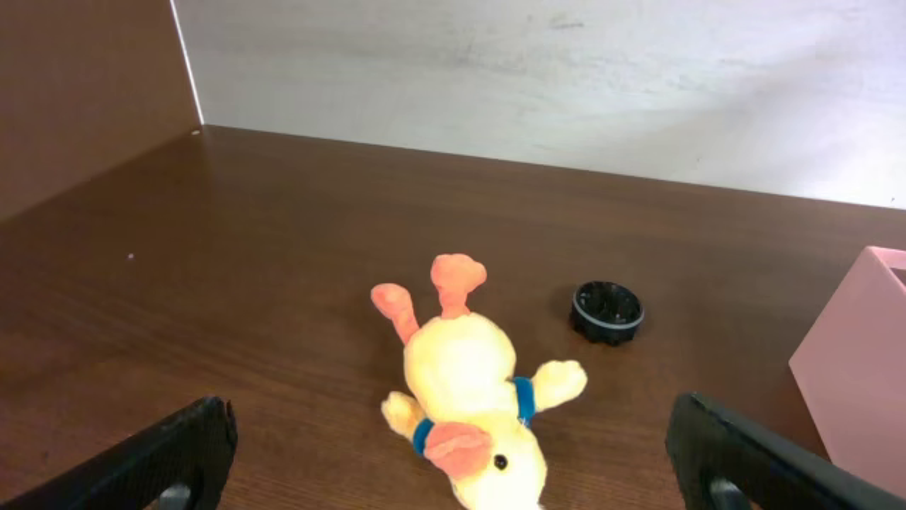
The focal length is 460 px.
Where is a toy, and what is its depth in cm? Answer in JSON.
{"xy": [463, 420], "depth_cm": 23.8}
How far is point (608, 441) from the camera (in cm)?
27.4
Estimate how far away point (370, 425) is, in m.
0.279
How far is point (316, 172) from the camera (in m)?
0.577
